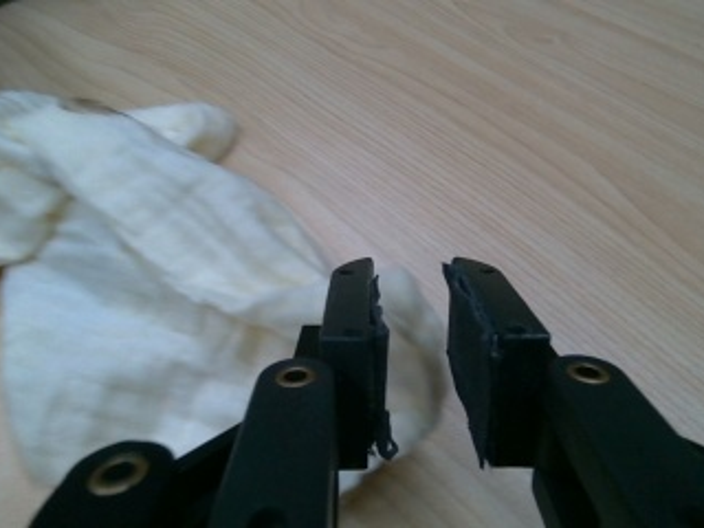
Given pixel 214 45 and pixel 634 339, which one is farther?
pixel 214 45

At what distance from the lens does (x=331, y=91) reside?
0.239 metres

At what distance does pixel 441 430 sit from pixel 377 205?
9.3 cm

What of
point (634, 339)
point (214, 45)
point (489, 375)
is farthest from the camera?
point (214, 45)

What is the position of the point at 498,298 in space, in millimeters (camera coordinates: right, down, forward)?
(26, 6, 83)

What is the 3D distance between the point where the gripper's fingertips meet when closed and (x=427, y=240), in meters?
0.074

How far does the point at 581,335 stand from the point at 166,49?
0.258m

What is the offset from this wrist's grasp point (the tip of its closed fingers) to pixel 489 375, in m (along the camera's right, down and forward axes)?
(0.008, 0.011, -0.039)

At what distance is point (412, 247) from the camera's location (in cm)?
18.1

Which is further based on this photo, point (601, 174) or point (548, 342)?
point (601, 174)

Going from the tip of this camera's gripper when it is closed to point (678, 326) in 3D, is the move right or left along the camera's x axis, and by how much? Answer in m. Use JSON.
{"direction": "right", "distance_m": 0.097}

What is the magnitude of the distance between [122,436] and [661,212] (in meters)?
0.203

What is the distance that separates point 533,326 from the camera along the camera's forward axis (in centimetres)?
7.3

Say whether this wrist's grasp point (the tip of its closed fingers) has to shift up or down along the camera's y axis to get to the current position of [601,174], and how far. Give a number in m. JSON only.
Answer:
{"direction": "up", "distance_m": 0.044}

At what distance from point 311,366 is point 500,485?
92 mm

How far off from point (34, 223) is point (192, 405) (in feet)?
0.325

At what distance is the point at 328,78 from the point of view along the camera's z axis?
246 mm

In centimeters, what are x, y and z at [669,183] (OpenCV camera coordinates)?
(13.1, -3.3, 19.1)

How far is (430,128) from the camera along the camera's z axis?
0.218 m

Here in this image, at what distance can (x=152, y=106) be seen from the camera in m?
0.242

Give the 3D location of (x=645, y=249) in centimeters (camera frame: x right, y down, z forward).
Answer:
(11.0, -0.5, 17.4)

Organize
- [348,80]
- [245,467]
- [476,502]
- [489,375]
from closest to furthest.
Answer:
1. [245,467]
2. [489,375]
3. [476,502]
4. [348,80]

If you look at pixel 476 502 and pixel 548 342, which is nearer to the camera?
pixel 548 342

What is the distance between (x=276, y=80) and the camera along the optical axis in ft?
0.811

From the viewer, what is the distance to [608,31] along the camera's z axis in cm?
25.3

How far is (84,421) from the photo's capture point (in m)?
0.136

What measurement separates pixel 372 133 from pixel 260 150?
0.051 m
